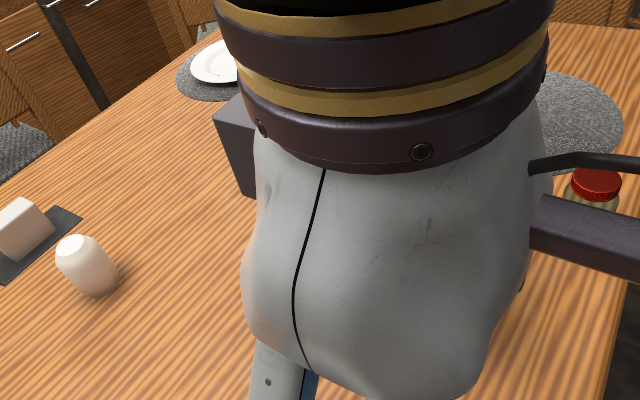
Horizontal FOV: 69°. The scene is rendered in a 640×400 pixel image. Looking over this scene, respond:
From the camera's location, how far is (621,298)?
64.6cm

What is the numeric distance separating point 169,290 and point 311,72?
2.509ft

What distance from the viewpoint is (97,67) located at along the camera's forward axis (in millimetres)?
2344

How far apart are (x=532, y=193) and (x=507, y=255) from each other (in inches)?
0.56

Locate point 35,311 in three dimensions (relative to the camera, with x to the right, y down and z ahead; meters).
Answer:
(-0.477, 0.187, 0.787)

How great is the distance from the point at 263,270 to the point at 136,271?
0.790 m

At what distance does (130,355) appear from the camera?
0.698 metres

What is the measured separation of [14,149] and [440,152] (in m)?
2.058

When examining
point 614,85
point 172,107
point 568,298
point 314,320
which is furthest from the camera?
point 172,107

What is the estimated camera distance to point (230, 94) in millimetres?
1171

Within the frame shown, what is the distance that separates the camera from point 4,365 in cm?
72.2

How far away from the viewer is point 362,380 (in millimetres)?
96

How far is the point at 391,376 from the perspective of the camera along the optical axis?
9.4cm

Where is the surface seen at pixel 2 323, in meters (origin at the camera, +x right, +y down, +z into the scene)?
(-0.527, 0.205, 0.780)

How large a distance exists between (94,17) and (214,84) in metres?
1.441

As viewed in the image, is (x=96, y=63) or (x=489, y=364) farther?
(x=96, y=63)

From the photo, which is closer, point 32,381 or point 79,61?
point 32,381

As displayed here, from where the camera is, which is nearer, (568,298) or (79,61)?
(568,298)

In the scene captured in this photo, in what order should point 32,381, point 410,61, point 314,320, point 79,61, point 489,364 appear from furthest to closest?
point 79,61 → point 32,381 → point 489,364 → point 314,320 → point 410,61

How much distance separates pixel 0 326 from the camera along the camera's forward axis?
777 millimetres

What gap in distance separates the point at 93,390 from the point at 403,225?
0.724 m

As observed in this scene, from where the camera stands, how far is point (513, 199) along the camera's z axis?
0.089m

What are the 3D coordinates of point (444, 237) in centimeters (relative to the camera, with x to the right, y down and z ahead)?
(2.3, 0.7, 8.6)
